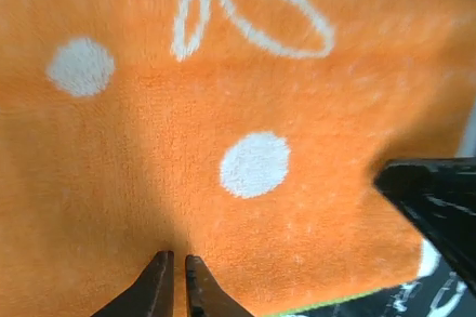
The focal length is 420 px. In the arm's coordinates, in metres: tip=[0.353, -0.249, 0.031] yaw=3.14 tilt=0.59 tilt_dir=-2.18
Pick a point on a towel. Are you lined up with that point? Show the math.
Towel: pixel (161, 142)
Going straight down, the gripper lands at: (179, 265)
Gap right in the image ≈ -0.006 m
Gap up in the image ≈ 0.045 m
Image right, in the arm's axes = (cos(yaw), sin(yaw)) = (cos(3.14), sin(3.14)) = (-1.000, 0.002)
Image up, in the arm's axes = (-sin(yaw), cos(yaw)) = (-0.002, -1.000)
Move = gap right · image right + gap up · image up = -0.006 · (-1.000, 0.002) + 0.045 · (-0.002, -1.000) = (0.006, -0.045) m
New position = tip + move = (0.353, -0.249) + (0.006, -0.045) = (0.359, -0.294) m
Distance to move = √(0.006² + (-0.045)²) = 0.045 m
Lined up (within 0.02 m)? 0.045 ≥ 0.02, so no
